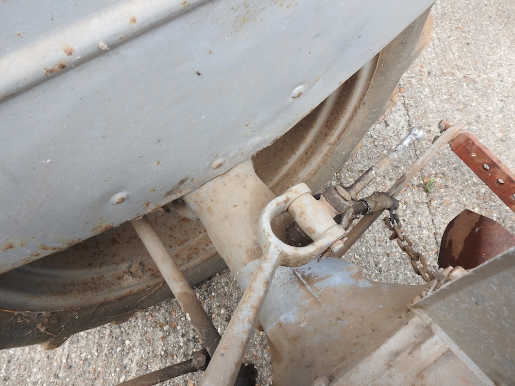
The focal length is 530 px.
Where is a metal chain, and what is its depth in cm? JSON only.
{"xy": [408, 247], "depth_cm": 94.1}
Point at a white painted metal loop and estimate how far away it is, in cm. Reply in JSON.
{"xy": [287, 249], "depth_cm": 70.1}
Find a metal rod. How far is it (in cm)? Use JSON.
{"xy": [178, 284], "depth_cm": 87.2}
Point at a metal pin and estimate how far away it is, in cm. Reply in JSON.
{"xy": [384, 162], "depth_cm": 87.9}
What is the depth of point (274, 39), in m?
0.71
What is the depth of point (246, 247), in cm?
81.1
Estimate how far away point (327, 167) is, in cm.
111.2
